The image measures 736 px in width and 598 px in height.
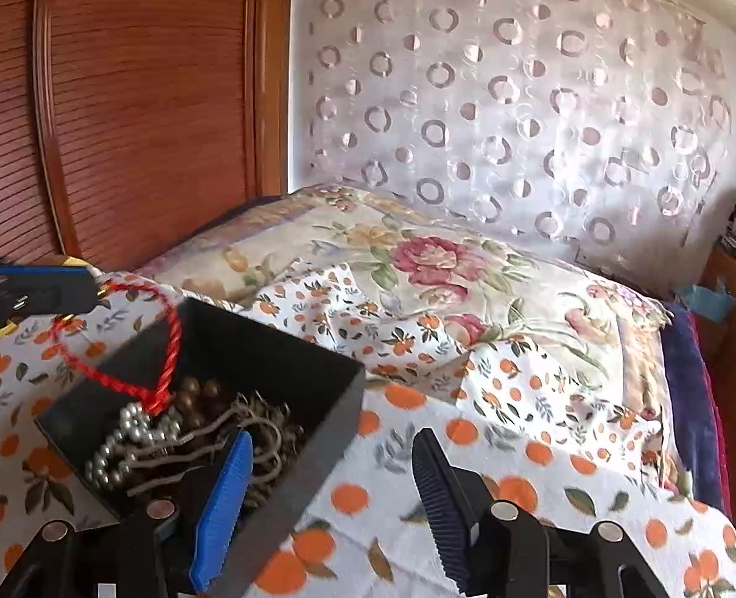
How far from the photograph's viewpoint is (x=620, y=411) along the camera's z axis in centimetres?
54.4

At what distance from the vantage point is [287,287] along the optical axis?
0.763 m

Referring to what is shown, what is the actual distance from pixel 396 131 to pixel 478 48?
0.656 meters

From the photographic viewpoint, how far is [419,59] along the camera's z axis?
163.5cm

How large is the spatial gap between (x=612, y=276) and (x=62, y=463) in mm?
2125

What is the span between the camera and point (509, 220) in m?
1.855

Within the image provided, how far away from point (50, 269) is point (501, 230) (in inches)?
79.04

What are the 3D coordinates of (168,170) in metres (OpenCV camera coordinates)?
(-0.550, -0.383, 0.916)

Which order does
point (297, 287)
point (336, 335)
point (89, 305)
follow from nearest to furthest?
point (89, 305) → point (336, 335) → point (297, 287)

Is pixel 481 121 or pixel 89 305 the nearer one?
pixel 89 305

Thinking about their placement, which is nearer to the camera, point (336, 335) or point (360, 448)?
point (360, 448)

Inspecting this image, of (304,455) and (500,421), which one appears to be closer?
(304,455)

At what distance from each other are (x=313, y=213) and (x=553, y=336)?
794mm

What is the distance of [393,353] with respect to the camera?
677 mm

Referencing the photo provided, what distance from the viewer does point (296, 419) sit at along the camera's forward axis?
206mm

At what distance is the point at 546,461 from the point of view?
0.651ft

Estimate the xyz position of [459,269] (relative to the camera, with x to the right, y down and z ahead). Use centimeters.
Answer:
(25.0, -8.5, 100.8)

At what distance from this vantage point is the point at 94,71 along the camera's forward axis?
579mm

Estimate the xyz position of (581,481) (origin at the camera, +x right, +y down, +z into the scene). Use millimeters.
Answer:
(136, 107, 186)

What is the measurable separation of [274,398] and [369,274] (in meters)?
0.746

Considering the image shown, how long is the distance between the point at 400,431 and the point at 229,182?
115.9 cm

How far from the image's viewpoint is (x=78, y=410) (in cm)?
15.0

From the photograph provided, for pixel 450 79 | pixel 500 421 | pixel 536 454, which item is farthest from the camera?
pixel 450 79
